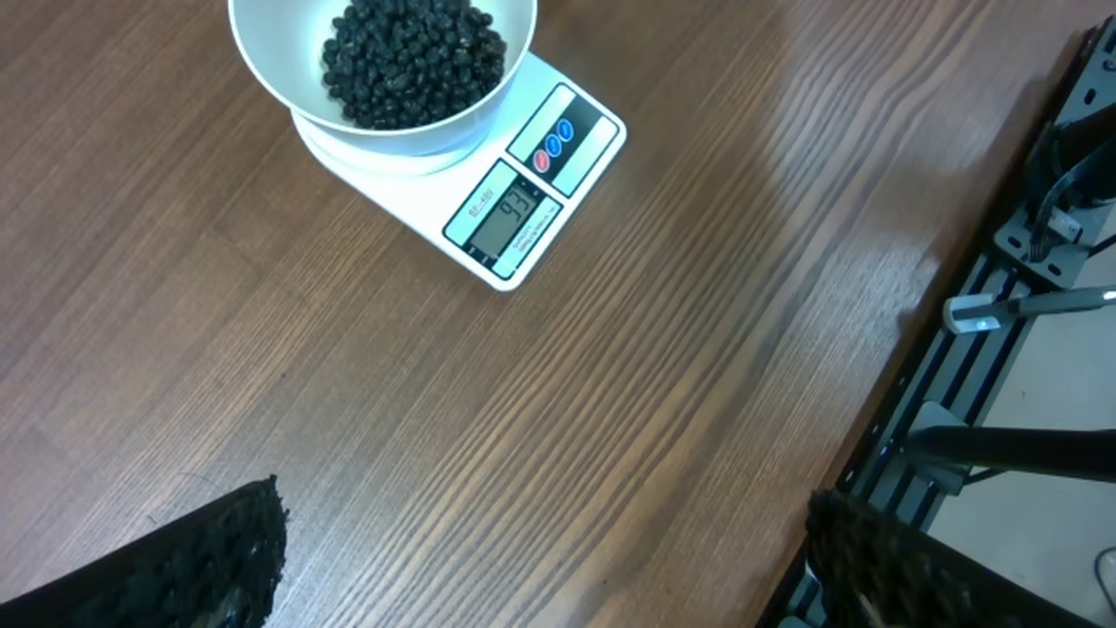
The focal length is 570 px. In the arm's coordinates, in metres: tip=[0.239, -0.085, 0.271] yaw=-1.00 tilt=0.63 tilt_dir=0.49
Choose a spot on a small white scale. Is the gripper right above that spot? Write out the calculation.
Small white scale: pixel (490, 208)
Spot straight below the gripper: (531, 437)
Error right in the picture: about -0.030 m
Error up in the picture: about 0.151 m
Picture right, in the arm's axes = (cos(yaw), sin(yaw)) = (cos(-1.00), sin(-1.00)) = (0.540, -0.841)
Picture up, in the arm's axes = (-sin(yaw), cos(yaw)) = (0.841, 0.540)
Move = error right * picture right + error up * picture up = -0.030 * (0.540, -0.841) + 0.151 * (0.841, 0.540) = (0.111, 0.107) m
New position = tip + move = (0.239, -0.085) + (0.111, 0.107) = (0.350, 0.022) m
Distance to move = sqrt(0.111^2 + 0.107^2) = 0.154 m
Lined up (within 0.02 m)? 0.154 >= 0.02, so no
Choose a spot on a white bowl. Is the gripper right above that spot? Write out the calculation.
White bowl: pixel (281, 27)
Spot straight below the gripper: (531, 437)
Error right in the picture: about -0.156 m
Error up in the picture: about 0.242 m
Picture right, in the arm's axes = (cos(yaw), sin(yaw)) = (cos(-1.00), sin(-1.00)) = (0.540, -0.841)
Picture up, in the arm's axes = (-sin(yaw), cos(yaw)) = (0.841, 0.540)
Move = error right * picture right + error up * picture up = -0.156 * (0.540, -0.841) + 0.242 * (0.841, 0.540) = (0.119, 0.262) m
New position = tip + move = (0.239, -0.085) + (0.119, 0.262) = (0.358, 0.177) m
Distance to move = sqrt(0.119^2 + 0.262^2) = 0.288 m
Lined up (within 0.02 m)? 0.288 >= 0.02, so no
